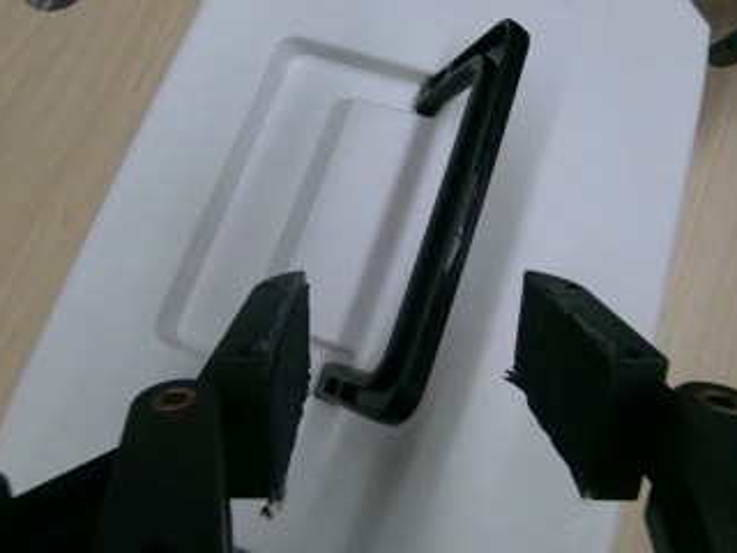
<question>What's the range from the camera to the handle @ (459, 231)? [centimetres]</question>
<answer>About 10 cm.</answer>
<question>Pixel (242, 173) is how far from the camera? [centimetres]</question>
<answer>Approximately 17 cm.</answer>
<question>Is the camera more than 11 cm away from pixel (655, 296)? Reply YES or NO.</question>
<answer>YES</answer>
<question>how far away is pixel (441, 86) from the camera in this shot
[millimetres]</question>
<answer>152 mm from the camera.</answer>
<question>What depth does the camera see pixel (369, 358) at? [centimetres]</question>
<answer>About 14 cm.</answer>
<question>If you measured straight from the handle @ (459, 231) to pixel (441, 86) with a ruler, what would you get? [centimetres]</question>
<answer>7 cm or so.</answer>
